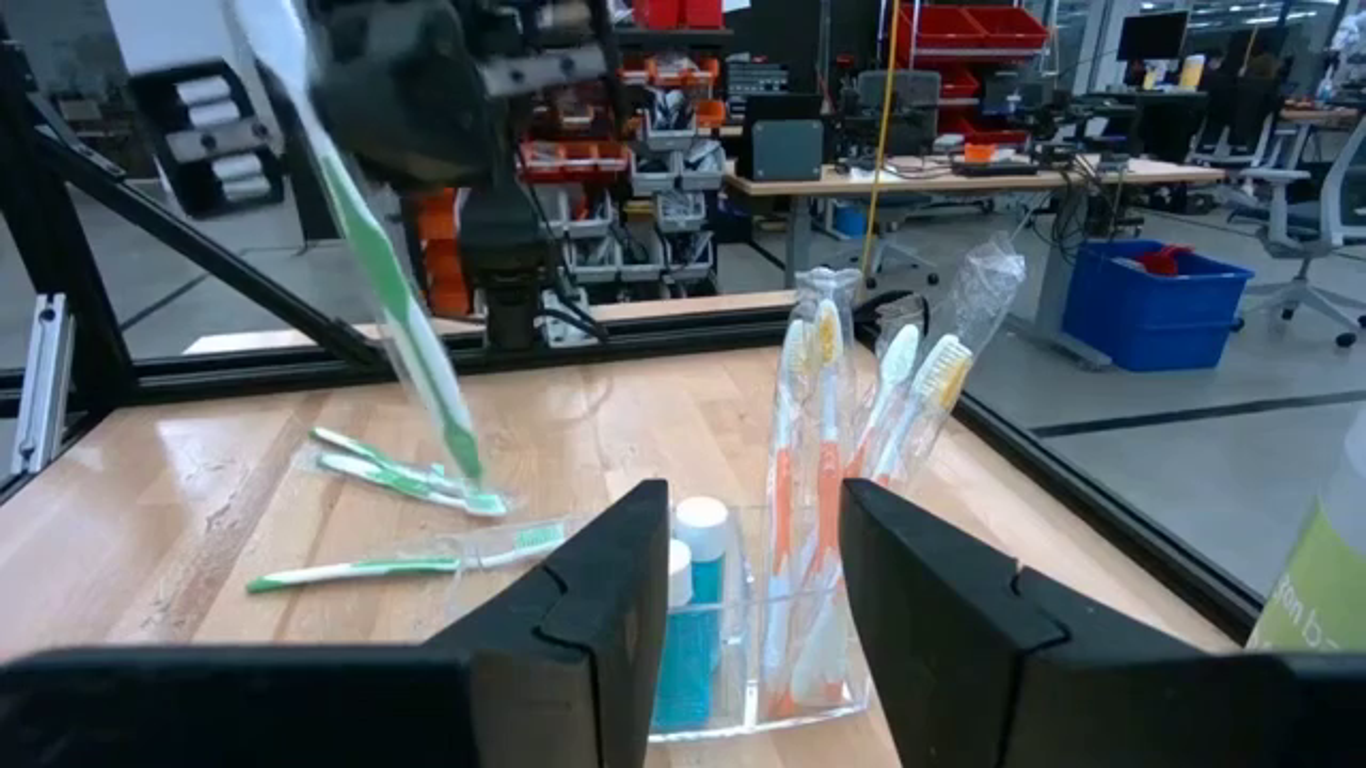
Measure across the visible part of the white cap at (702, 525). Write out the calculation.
True size: about 2.9 cm
Edges: (702, 498), (702, 562)
Size in pixels = 562 - 498 = 64 px
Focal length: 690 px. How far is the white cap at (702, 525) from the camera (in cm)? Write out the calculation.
Depth = focal length * true size / size in pixels = 690 * 2.9 / 64 = 31.3 cm
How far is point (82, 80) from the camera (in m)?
4.275
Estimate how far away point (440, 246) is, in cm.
263.5
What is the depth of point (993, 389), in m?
2.650
